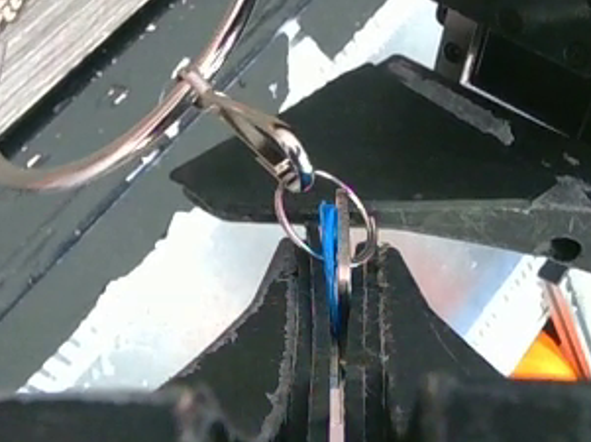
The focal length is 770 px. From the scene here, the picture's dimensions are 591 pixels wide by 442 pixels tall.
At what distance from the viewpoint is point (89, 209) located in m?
0.42

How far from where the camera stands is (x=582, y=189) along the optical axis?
0.513ft

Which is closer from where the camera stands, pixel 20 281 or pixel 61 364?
pixel 20 281

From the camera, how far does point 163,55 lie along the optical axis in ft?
1.37

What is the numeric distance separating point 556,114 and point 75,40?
274 mm

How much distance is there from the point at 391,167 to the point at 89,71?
27.8 centimetres

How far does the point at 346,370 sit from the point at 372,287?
1.04 inches

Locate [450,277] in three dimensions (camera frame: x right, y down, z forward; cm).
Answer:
(14.0, 5.1, 69.1)

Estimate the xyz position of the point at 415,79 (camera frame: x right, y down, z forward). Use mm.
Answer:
(28, -33, 179)

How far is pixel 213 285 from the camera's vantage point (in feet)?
1.65

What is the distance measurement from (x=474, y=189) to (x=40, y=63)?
0.927ft

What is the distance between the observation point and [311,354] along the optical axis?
87 mm

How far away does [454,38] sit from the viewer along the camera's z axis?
192 mm

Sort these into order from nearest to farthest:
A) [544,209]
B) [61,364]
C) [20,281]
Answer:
1. [544,209]
2. [20,281]
3. [61,364]

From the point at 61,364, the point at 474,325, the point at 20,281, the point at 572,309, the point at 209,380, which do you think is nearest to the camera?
the point at 209,380

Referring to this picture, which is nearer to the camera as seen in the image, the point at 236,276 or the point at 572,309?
the point at 236,276

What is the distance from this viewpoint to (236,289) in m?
0.52

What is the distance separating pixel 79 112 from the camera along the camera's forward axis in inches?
15.75

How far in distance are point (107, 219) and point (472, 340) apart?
0.44 metres

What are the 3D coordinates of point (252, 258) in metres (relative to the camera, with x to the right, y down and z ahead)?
(-0.028, 0.024, 0.516)

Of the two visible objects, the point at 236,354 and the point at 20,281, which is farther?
the point at 20,281

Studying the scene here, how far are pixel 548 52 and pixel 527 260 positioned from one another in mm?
632

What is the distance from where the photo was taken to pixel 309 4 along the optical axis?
465 mm
